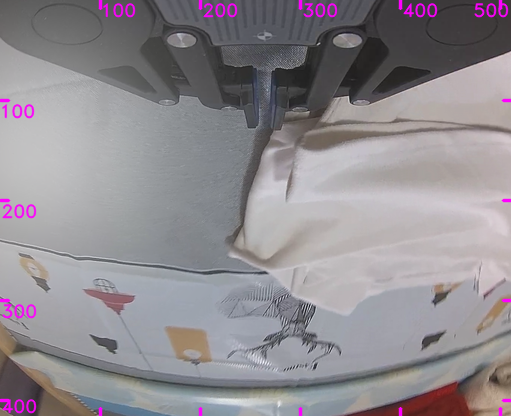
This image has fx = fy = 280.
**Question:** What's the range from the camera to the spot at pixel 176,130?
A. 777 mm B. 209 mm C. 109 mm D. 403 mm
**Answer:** B. 209 mm

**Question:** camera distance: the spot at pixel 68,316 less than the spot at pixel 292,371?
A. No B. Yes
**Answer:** B. Yes

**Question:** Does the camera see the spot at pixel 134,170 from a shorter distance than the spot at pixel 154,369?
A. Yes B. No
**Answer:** A. Yes

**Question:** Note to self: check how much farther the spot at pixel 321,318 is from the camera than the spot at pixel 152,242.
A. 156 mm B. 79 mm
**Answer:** B. 79 mm

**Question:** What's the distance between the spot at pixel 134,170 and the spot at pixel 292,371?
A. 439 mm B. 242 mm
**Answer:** A. 439 mm

